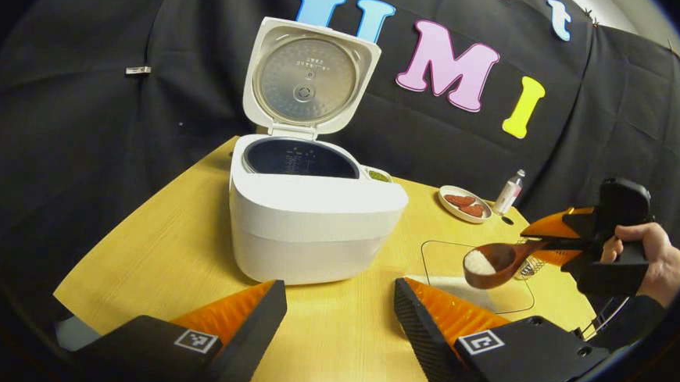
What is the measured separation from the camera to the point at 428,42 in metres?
0.66

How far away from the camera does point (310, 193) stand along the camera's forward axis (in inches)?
10.96

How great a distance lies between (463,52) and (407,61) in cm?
21.8

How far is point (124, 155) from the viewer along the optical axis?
0.65 metres

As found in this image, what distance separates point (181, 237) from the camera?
14.25 inches

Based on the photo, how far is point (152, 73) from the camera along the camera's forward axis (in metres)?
0.61

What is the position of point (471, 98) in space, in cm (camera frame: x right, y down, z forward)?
(48.6, -37.1, 76.3)

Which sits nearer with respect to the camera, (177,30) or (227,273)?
(227,273)

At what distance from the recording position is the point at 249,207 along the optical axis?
9.80 inches

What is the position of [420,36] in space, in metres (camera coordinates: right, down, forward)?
(0.274, -0.580, 0.653)

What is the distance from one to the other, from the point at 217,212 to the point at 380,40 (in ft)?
2.45

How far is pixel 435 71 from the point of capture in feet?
2.36

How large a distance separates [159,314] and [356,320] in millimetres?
276

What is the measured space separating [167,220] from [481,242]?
754mm

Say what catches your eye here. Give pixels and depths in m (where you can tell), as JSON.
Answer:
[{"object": "open rice cooker", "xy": [313, 212], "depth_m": 0.264}, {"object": "desk", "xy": [336, 345], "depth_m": 0.277}, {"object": "wooden spoon", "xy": [496, 260]}]

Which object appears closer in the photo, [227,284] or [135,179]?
[227,284]

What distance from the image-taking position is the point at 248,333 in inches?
3.49

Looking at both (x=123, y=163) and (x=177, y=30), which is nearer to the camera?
(x=177, y=30)
